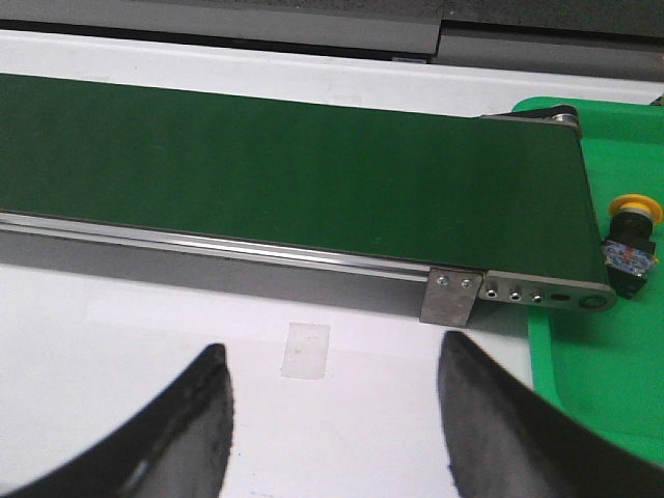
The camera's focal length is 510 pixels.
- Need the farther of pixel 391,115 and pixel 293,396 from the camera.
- Pixel 391,115.
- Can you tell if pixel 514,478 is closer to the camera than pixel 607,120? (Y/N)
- Y.
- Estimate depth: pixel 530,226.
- 344 mm.
